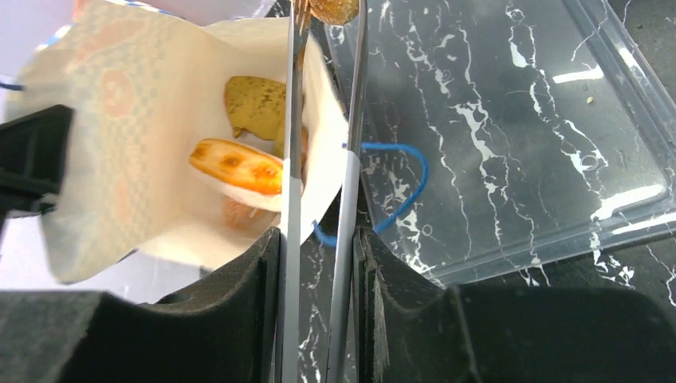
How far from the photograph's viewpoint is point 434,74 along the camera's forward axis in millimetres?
342

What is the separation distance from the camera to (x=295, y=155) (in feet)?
0.49

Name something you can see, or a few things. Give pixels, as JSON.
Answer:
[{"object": "flat brown slice", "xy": [253, 102]}, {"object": "clear tray", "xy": [558, 120]}, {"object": "golden loaf", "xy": [235, 167]}]

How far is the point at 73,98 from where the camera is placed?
0.29 meters

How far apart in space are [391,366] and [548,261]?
0.779ft

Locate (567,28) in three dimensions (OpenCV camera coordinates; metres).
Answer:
(0.171, -0.124, 0.255)

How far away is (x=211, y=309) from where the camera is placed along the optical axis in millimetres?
61

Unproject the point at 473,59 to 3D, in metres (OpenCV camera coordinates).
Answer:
(0.122, -0.123, 0.311)

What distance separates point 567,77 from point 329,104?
189 mm

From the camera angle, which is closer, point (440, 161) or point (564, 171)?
point (564, 171)

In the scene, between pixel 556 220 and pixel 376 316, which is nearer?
pixel 376 316

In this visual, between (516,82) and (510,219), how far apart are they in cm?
11.1

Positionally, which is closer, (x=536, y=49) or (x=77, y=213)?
(x=536, y=49)

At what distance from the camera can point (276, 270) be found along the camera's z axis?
4.84 inches

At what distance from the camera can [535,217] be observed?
262mm

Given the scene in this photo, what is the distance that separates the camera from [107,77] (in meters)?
0.31

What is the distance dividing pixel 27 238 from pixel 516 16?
860 mm

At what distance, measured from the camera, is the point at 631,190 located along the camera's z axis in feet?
0.72
